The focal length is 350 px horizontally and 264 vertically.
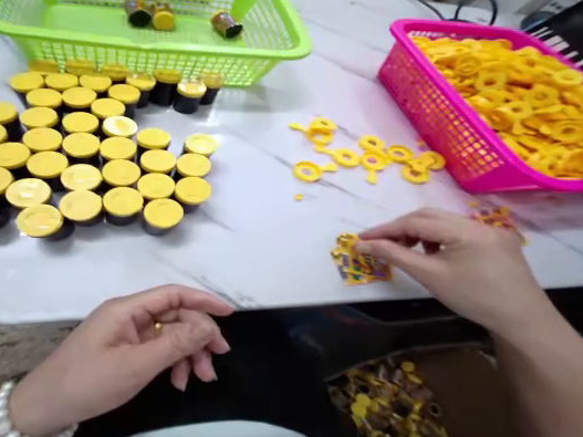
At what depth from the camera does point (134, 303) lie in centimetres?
22.5

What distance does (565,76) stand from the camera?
0.53 meters

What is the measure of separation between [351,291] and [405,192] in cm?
17.3

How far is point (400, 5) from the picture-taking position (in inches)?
29.14

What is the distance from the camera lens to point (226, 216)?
0.33 m

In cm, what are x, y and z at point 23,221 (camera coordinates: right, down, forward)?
(-19.0, 0.7, 21.1)

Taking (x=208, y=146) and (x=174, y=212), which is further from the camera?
(x=208, y=146)

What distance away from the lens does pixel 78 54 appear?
0.928 feet

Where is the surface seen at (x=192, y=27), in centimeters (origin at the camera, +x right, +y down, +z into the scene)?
(-13.3, -36.2, 43.4)

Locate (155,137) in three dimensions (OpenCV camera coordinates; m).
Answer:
(-0.121, -0.095, 0.285)

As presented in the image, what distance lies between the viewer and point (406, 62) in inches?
19.17

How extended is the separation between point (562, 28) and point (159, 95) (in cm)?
60.3

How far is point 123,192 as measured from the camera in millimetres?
253

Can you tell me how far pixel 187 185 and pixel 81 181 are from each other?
8.7 centimetres

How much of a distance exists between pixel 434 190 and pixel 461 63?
9.18 inches

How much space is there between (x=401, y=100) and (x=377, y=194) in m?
0.20

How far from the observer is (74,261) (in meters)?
0.26

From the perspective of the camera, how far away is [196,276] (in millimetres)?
297

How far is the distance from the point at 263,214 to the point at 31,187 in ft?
0.70
